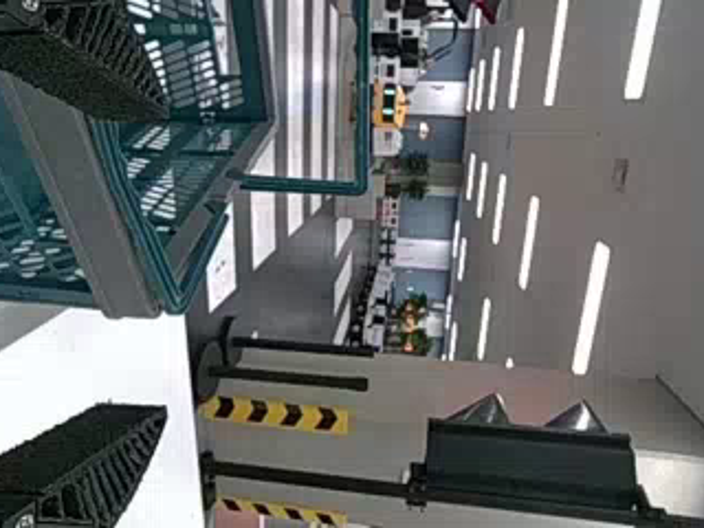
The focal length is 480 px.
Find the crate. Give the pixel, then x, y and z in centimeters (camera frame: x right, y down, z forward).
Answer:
[117, 240], at (-12.3, -1.2, 24.9)

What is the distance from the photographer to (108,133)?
0.733 ft

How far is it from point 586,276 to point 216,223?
15.004ft

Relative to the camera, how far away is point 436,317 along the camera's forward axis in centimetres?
1274.4

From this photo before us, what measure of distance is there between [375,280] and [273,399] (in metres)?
9.048

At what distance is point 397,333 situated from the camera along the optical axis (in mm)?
10545

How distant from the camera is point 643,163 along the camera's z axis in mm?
3426

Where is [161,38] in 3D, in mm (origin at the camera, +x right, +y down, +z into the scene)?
(-193, -229, 478)

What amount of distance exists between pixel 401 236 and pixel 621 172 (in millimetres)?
10637

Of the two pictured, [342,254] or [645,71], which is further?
[342,254]

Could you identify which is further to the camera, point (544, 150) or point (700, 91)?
point (544, 150)

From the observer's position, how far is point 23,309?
14.69 inches

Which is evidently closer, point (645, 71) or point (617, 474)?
point (617, 474)

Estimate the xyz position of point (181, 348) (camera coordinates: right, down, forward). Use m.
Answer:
(-0.232, 0.115, 0.646)

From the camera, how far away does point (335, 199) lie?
21.348 feet

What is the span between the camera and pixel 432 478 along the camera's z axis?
1706mm

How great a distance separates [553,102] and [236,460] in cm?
529.9

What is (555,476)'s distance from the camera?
1661mm
